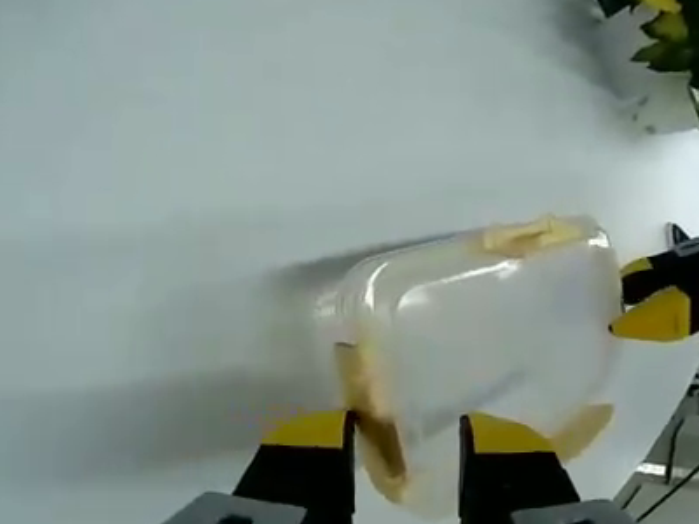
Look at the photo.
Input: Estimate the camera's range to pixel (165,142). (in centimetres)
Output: 15.9 centimetres.
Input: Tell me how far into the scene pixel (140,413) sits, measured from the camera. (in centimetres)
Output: 14.1 centimetres.
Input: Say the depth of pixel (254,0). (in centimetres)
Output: 18.3 centimetres.
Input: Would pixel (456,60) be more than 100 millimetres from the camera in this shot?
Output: Yes.
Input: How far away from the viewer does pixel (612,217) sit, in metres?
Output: 0.322 metres.
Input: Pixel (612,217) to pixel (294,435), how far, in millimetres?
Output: 386 millimetres.
